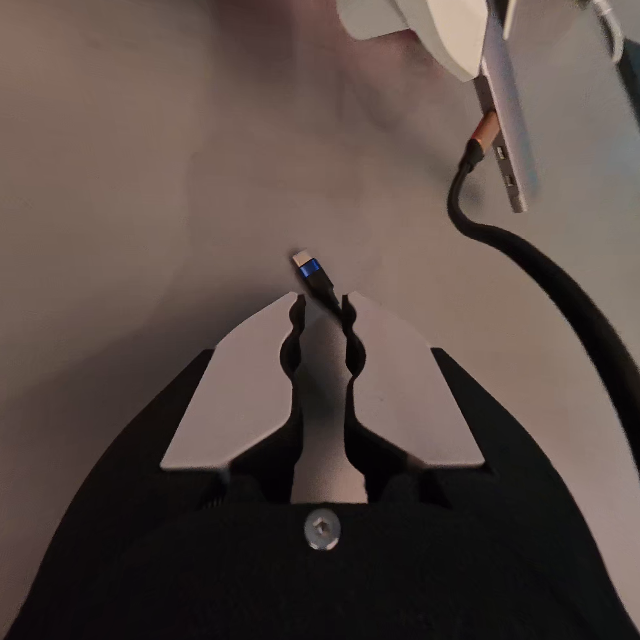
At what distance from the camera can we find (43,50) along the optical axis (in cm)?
14.8

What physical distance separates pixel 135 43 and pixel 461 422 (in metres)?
0.233

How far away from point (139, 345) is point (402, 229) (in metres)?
0.150

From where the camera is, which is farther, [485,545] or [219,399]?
[219,399]

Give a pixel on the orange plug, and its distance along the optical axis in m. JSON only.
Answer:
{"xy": [484, 132], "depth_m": 0.141}

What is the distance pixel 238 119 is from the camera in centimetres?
16.9

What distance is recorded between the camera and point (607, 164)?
257mm

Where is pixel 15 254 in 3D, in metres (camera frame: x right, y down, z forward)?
(-0.122, -0.027, 0.126)

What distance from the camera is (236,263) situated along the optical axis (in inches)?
5.91

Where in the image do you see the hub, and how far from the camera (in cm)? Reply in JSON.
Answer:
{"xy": [510, 138], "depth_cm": 14.8}

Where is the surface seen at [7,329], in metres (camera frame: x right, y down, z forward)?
(-0.119, 0.003, 0.120)

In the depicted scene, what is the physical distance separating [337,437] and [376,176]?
151mm

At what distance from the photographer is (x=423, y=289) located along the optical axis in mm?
176

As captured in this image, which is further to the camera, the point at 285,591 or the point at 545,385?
the point at 545,385

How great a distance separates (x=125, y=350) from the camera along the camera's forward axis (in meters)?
0.129

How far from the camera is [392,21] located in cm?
12.5

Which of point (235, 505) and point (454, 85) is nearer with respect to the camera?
point (235, 505)

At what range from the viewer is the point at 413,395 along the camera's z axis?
0.080m

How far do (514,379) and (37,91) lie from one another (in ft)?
0.932
